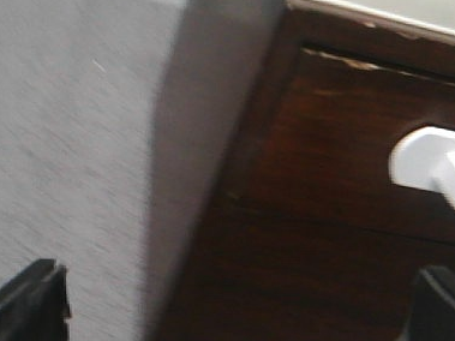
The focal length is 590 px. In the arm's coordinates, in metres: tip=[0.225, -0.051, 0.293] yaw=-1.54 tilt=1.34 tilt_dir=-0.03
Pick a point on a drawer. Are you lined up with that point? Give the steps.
Drawer: pixel (318, 168)
Where the gripper would land if lowered straight down: below the picture
Gap right in the picture: about 0.047 m
Gap up in the picture: about 0.116 m
Picture right, in the arm's axes = (cos(yaw), sin(yaw)) = (cos(-1.54), sin(-1.54)) = (0.031, -1.000)
Picture up, in the arm's axes = (-sin(yaw), cos(yaw)) = (1.000, 0.031)
Move = gap right * picture right + gap up * picture up = 0.047 * (0.031, -1.000) + 0.116 * (1.000, 0.031) = (0.117, -0.043) m
Target = tip + move = (0.225, -0.051) + (0.117, -0.043) = (0.342, -0.094) m
Distance to move = sqrt(0.117^2 + (-0.043)^2) = 0.125 m
Lined up (within 0.02 m)? 0.125 >= 0.02, so no
